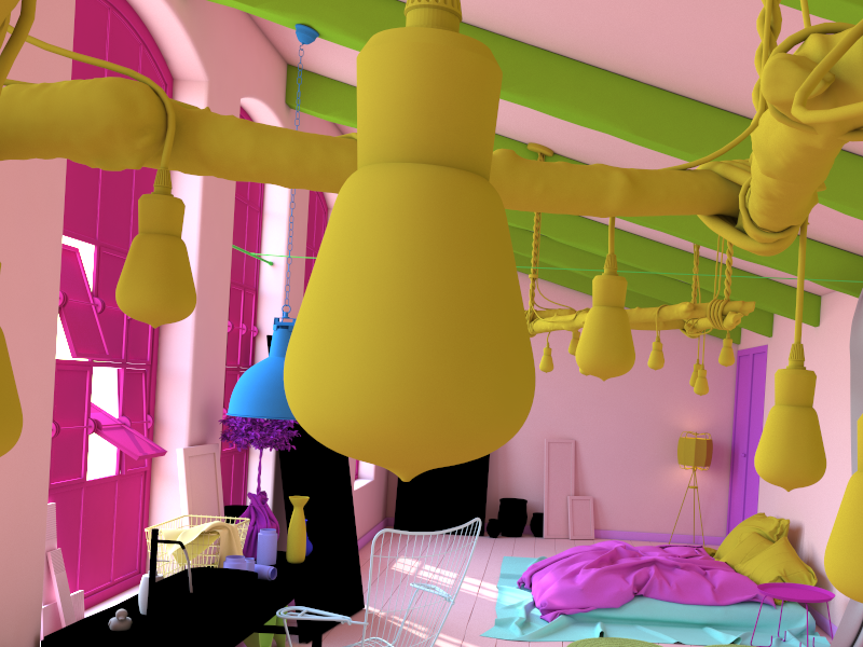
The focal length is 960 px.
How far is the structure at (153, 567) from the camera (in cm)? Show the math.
Edge pixels: (156, 528), (146, 615)
Actual size ≈ 38.5 cm
Size in pixels = √((156 − 146)² + (615 − 528)²) = 88 px
Distance from the camera = focal length × actual size ÷ size in pixels = 960 × 38.5 ÷ 88 = 420.0 cm
